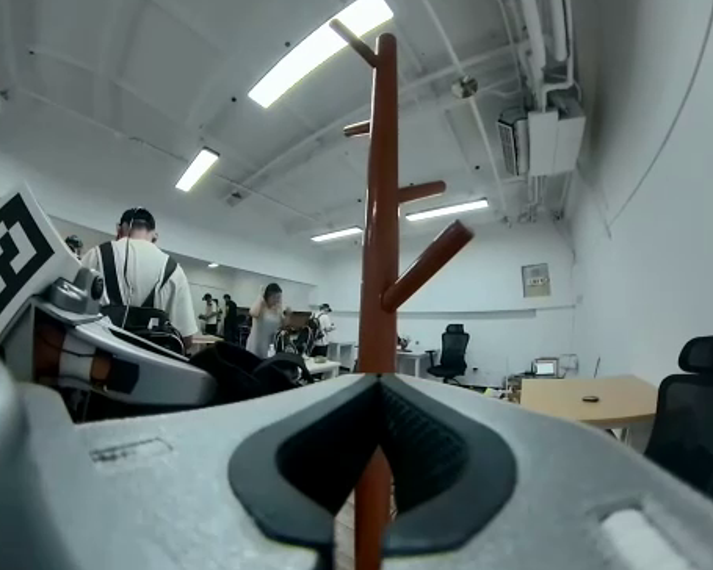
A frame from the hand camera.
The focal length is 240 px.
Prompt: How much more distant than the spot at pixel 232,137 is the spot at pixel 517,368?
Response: 2.2 ft.

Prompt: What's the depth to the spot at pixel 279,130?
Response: 8.7 ft.

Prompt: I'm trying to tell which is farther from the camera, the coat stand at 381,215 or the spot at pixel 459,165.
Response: The spot at pixel 459,165.

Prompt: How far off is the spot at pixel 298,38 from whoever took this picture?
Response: 4.9 ft.

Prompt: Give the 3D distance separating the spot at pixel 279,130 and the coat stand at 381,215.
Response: 10.7 ft.

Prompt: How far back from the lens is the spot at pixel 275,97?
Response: 4.6 ft.

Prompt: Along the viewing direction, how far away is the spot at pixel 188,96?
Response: 6.7 ft.

